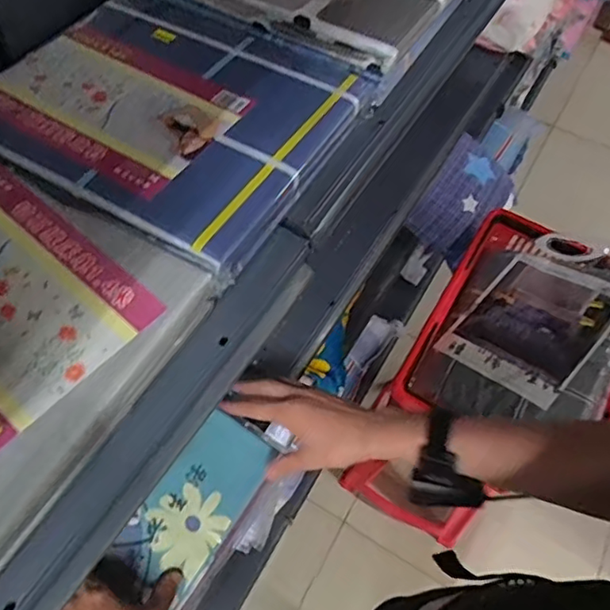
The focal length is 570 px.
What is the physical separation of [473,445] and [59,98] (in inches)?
18.35

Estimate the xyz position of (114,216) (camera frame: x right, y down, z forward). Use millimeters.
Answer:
(-139, -65, 408)

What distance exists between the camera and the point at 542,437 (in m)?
0.494

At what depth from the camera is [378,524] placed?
4.979 feet

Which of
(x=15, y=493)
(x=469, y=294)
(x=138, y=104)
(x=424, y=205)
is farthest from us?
(x=424, y=205)

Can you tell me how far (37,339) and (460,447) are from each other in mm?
363

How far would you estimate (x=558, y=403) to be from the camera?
0.917 m

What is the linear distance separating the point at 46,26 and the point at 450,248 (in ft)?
3.254

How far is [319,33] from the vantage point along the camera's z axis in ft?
1.669

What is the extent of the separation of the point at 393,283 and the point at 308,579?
803 millimetres

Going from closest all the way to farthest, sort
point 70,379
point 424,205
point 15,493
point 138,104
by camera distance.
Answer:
point 15,493 < point 70,379 < point 138,104 < point 424,205

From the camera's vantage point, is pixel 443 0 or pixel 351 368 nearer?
pixel 443 0

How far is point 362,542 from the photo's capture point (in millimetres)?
1497

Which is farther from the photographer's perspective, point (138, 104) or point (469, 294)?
point (469, 294)

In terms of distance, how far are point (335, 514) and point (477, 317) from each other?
2.438 feet

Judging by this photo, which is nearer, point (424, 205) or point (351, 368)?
point (424, 205)

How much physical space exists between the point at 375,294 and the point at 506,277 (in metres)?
0.523

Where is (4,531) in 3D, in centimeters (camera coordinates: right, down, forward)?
(-15.9, 12.0, 29.3)

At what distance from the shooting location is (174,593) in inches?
21.88

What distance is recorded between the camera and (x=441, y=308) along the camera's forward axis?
42.44 inches

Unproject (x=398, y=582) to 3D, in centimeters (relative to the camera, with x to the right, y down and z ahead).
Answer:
(23.4, 70.1, 146.1)

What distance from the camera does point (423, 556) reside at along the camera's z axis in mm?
1481

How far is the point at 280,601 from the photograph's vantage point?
1.409m
